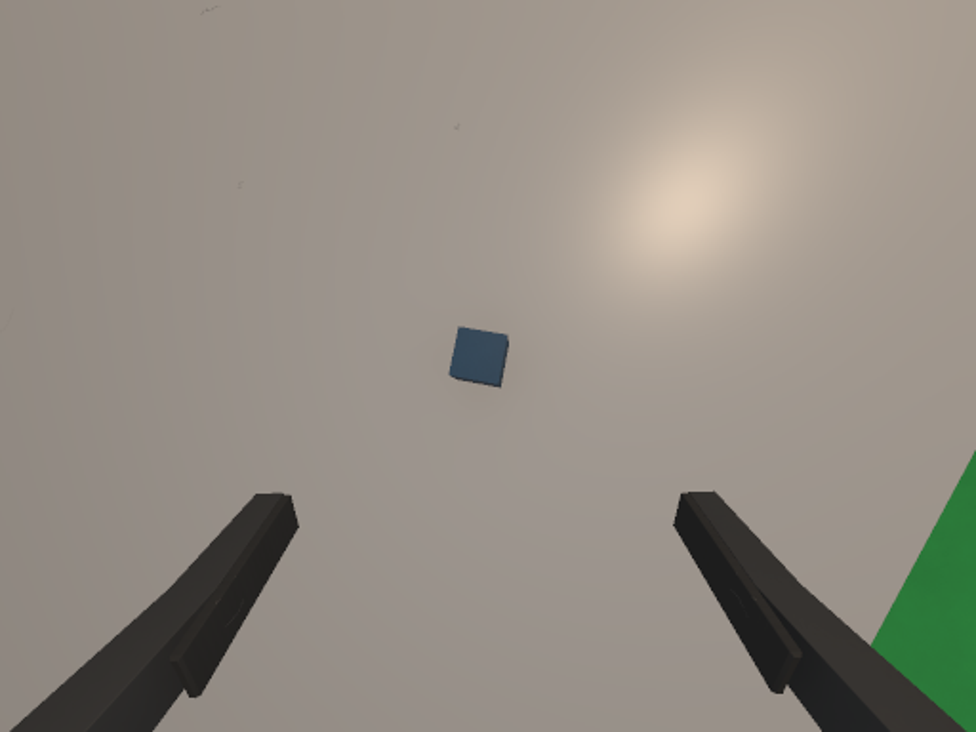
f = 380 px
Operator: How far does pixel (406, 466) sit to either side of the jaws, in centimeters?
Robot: With respect to the gripper tips, the lateral displacement of pixel (406, 466) is 3.2 centimeters to the left.
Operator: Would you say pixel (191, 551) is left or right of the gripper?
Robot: With the gripper as reference, pixel (191, 551) sits to the left.
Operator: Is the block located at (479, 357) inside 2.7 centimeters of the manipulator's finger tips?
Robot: nope
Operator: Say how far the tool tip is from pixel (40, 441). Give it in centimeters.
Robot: The distance from the fingertips to pixel (40, 441) is 20.9 centimeters.
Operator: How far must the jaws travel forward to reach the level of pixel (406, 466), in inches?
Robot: Along the tool axis, pixel (406, 466) sits beyond the tool tip by 2.1 inches.
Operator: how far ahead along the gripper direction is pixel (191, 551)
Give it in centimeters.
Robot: Depth-wise, along the approach, pixel (191, 551) lies in front of the fingers by 4.4 centimeters.
